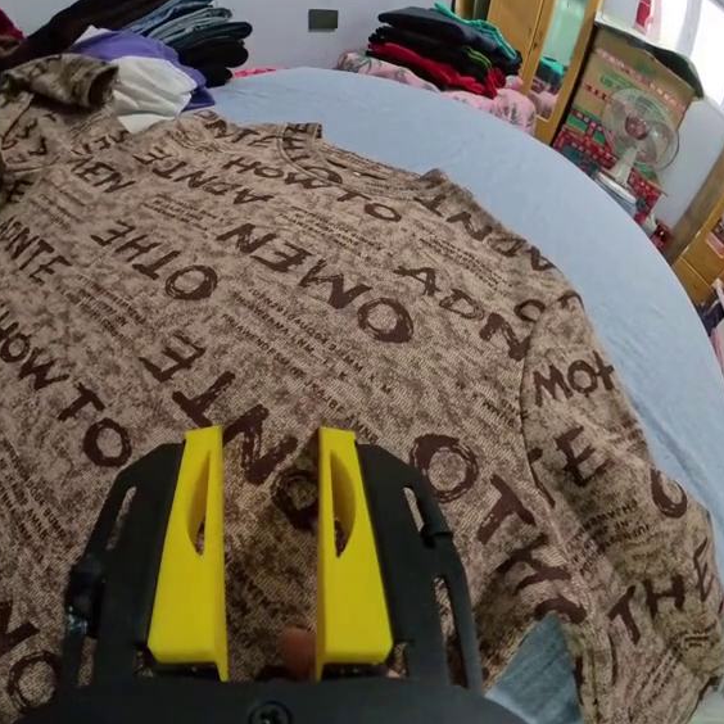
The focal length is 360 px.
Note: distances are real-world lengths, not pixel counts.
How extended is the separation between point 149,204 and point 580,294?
0.389m

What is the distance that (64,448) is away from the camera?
13.8cm

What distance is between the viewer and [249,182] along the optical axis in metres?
0.307

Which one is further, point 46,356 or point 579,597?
point 46,356

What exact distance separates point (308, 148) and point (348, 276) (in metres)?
0.218

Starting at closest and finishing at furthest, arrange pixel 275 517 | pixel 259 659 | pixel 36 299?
pixel 259 659
pixel 275 517
pixel 36 299

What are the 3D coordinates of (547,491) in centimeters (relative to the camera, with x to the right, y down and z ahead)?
(10.4, 6.3, 17.7)

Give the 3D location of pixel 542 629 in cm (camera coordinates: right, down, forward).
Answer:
(10.1, 12.4, 13.9)

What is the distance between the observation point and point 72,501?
124 millimetres

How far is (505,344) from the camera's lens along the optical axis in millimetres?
232

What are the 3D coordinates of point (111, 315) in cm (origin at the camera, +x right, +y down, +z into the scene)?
(-15.6, -3.8, 19.3)

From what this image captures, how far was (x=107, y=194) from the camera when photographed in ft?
0.915

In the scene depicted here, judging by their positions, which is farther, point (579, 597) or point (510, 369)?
point (510, 369)

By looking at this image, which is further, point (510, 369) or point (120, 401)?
point (510, 369)

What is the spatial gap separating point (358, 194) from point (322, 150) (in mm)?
100

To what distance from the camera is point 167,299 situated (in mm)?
207

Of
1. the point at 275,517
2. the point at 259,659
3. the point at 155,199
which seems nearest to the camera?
the point at 259,659

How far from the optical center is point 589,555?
16.4 centimetres

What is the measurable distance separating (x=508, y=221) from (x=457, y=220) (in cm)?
7.5

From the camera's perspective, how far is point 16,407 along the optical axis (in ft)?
0.472

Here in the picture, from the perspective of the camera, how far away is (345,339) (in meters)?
0.211

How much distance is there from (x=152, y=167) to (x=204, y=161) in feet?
0.178

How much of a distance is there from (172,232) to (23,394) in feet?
0.535
